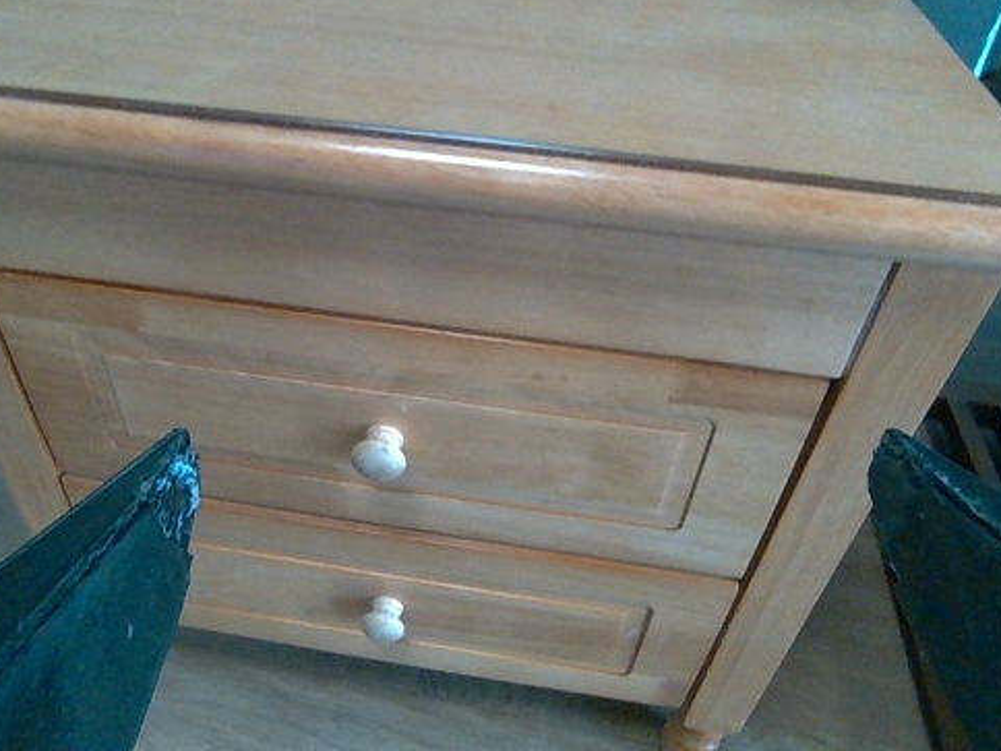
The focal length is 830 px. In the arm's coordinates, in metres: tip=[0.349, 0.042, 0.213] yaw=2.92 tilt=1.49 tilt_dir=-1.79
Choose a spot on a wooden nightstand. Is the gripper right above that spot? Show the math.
Wooden nightstand: pixel (534, 228)
Spot straight below the gripper: (493, 685)
Offset right in the image ≈ 0.022 m
Offset up in the image ≈ 0.184 m
Image right, in the arm's axes = (cos(yaw), sin(yaw)) = (cos(2.92), sin(2.92)) = (-0.976, 0.220)
Image up, in the arm's axes = (-sin(yaw), cos(yaw)) = (-0.220, -0.976)
Move = offset right × image right + offset up × image up = 0.022 × (-0.976, 0.220) + 0.184 × (-0.220, -0.976) = (-0.062, -0.175) m
Goal = tip + move = (0.349, 0.042) + (-0.062, -0.175) = (0.287, -0.133) m
Distance to move = √((-0.062)² + (-0.175)²) = 0.186 m
Lined up (within 0.02 m)? 0.186 ≥ 0.02, so no
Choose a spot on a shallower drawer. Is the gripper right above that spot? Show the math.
Shallower drawer: pixel (575, 625)
Spot straight below the gripper: (493, 685)
Offset right in the image ≈ 0.069 m
Offset up in the image ≈ 0.203 m
Image right, in the arm's axes = (cos(yaw), sin(yaw)) = (cos(2.92), sin(2.92)) = (-0.976, 0.220)
Image up, in the arm's axes = (-sin(yaw), cos(yaw)) = (-0.220, -0.976)
Move = offset right × image right + offset up × image up = 0.069 × (-0.976, 0.220) + 0.203 × (-0.220, -0.976) = (-0.112, -0.183) m
Goal = tip + move = (0.349, 0.042) + (-0.112, -0.183) = (0.237, -0.141) m
Distance to move = √((-0.112)² + (-0.183)²) = 0.215 m
Lined up (within 0.02 m)? 0.215 ≥ 0.02, so no
